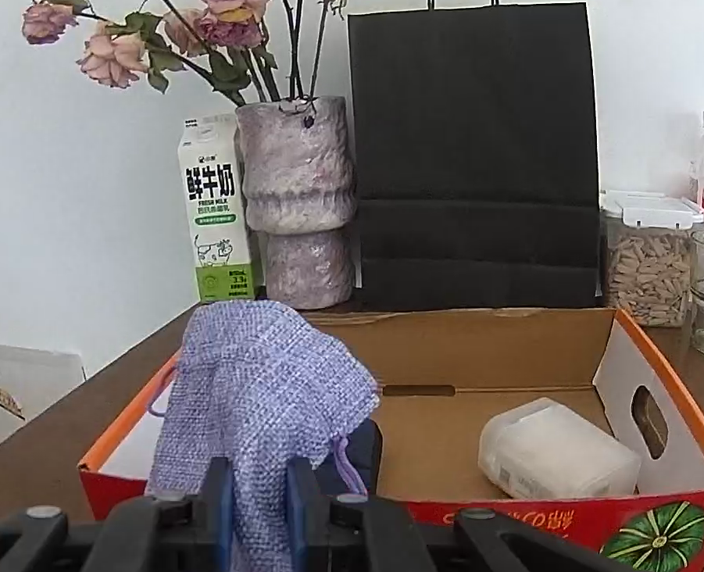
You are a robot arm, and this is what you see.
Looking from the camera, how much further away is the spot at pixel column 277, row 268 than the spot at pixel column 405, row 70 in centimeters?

11cm

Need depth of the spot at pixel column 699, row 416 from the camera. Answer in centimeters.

27cm

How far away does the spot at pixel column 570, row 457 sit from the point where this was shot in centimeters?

30cm

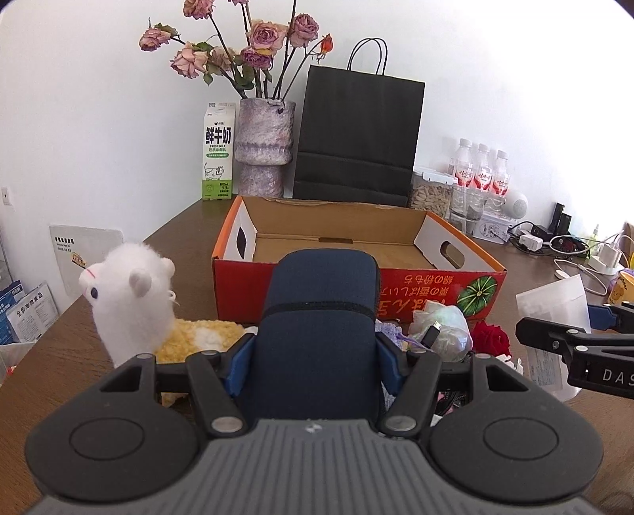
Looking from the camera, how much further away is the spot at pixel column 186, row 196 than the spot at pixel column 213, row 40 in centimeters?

20cm

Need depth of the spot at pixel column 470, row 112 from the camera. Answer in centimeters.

62cm

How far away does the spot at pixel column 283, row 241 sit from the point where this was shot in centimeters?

48cm

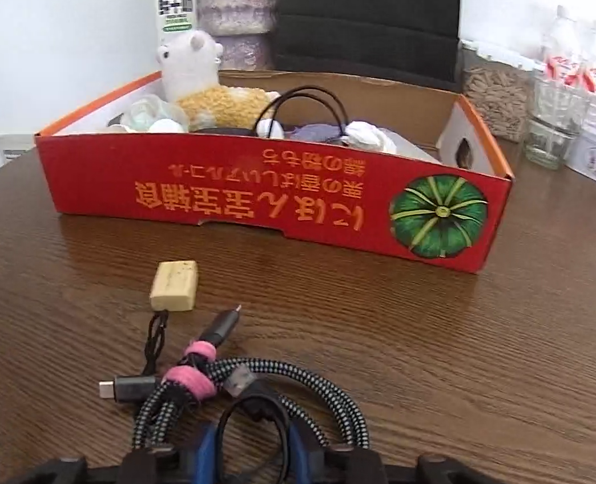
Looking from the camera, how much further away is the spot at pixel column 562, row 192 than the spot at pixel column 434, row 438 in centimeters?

25cm

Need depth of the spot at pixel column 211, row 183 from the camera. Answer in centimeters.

27cm

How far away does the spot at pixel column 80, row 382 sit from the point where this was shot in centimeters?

18cm

